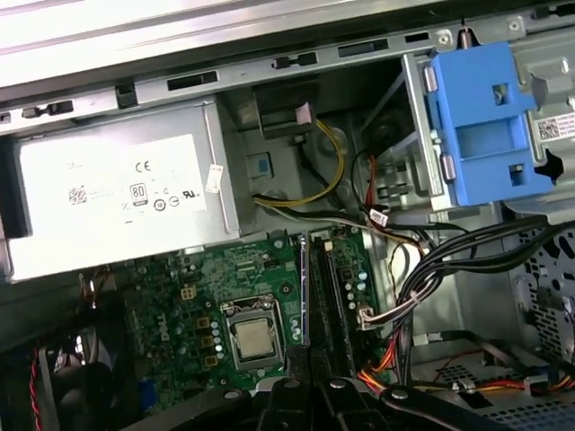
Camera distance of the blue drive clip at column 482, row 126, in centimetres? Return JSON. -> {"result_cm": 18.8}
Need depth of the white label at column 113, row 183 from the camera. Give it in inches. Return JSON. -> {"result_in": 7.8}
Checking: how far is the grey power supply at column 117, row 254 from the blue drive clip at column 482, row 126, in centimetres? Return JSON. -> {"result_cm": 21.0}
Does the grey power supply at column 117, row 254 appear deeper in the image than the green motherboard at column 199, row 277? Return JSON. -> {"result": false}
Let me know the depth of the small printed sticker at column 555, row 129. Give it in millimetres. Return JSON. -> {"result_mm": 185}
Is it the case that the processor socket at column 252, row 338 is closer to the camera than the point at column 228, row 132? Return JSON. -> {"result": false}
